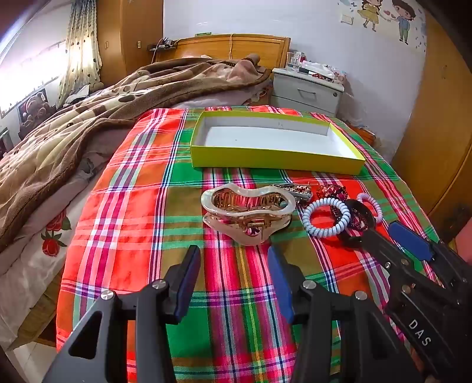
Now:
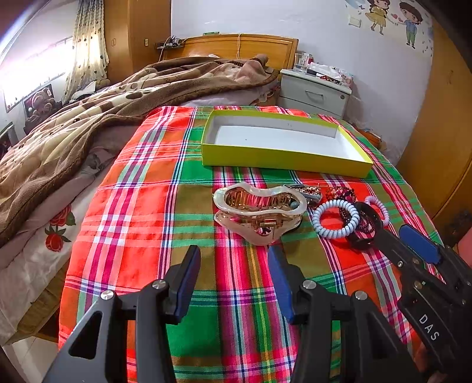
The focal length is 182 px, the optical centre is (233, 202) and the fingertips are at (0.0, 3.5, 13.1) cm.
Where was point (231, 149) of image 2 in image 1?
[221, 150]
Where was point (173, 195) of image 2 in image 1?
[163, 197]
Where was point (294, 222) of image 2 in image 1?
[283, 221]
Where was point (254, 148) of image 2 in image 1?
[244, 148]
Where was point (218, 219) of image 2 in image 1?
[206, 220]
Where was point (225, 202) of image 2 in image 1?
[213, 204]
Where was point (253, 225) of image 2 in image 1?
[241, 226]
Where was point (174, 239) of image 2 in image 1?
[164, 242]
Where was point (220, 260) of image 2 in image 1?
[209, 262]
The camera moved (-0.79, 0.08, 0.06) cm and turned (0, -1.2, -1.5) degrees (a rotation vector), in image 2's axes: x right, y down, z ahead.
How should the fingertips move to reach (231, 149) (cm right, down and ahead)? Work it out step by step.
In image 1: (221, 150)
Lens distortion: small
With the camera's turn undone = (221, 150) rotated by (0, 1.2, 1.5) degrees = (226, 150)
Parallax in x = 226 - 231 = -5 px, too small to triangulate
Depth by eye ~ 22.8 cm
Right of the camera ~ -0.2 cm
Down from the camera ~ -6.9 cm
From the fingertips = (right, down, depth) - fingertips = (-0.2, -6.9, 22.8) - (0.0, 3.5, 13.1) = (-0.2, -10.4, 9.7) cm
Is that point where the fingertips would close? no
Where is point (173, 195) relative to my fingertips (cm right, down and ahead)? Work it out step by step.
In image 1: (163, 197)
Lens distortion: small
With the camera's turn undone = (163, 197) rotated by (0, 1.2, 1.5) degrees = (167, 195)
Parallax in x = 167 - 173 = -6 px, too small to triangulate
Depth by eye ~ 20.5 cm
Right of the camera ~ -7.0 cm
Down from the camera ~ -0.9 cm
From the fingertips = (right, down, depth) - fingertips = (-7.0, -0.9, 20.5) - (0.0, 3.5, 13.1) = (-7.0, -4.4, 7.4) cm
Is that point where the fingertips would close? no
